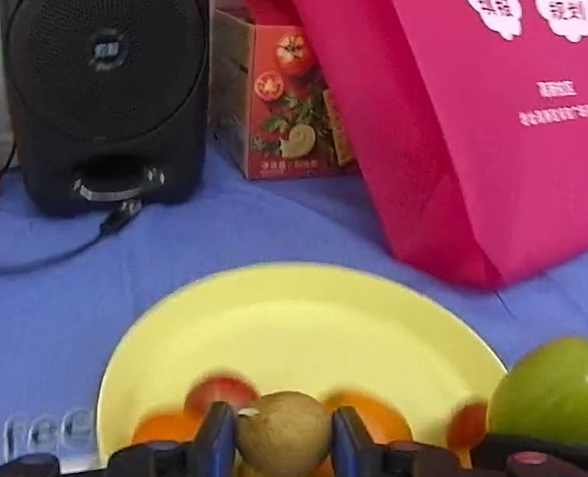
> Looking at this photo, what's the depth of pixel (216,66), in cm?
43.4 cm
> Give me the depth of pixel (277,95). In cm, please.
38.1 cm
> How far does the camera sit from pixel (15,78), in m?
0.301 m
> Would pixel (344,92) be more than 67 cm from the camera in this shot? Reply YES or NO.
NO
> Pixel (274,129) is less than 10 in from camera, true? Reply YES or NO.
NO
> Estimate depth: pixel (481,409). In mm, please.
222 mm
